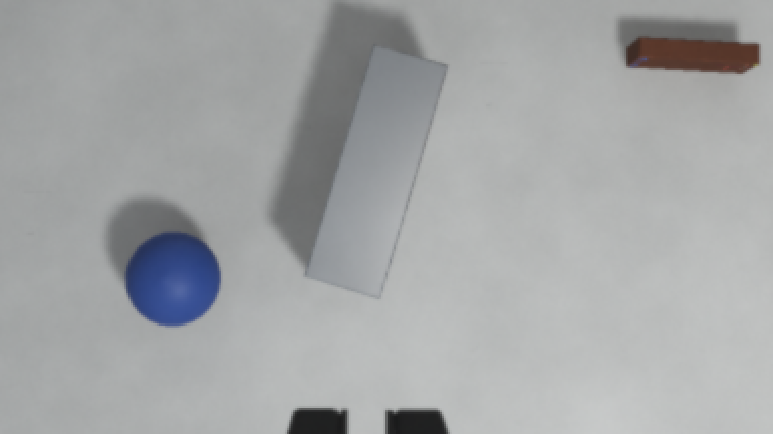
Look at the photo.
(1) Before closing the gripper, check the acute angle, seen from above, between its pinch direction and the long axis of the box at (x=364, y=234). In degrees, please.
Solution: 73
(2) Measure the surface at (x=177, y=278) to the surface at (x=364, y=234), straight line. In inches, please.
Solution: 3.3
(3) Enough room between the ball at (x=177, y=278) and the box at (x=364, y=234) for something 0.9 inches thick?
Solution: yes
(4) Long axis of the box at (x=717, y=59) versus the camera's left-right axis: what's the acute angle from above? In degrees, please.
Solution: 3
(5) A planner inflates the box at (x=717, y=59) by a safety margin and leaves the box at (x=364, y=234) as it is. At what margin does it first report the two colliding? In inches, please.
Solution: 3.6
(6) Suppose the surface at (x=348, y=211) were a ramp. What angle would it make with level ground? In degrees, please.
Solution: 0
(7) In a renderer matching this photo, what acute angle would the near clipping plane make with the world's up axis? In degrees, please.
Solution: 86
